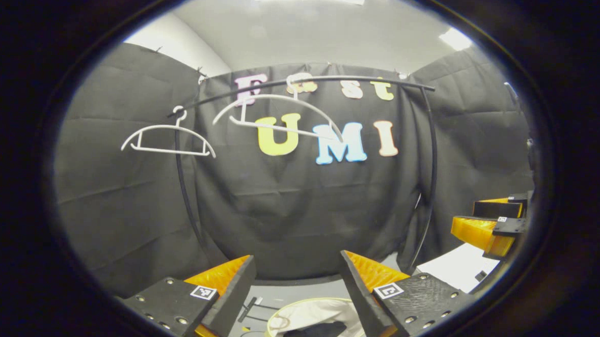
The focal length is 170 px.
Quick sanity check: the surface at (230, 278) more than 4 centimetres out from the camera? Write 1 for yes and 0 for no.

1

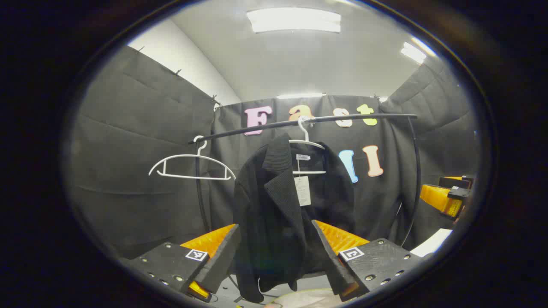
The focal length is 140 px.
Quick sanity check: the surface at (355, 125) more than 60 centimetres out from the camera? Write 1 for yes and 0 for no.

1

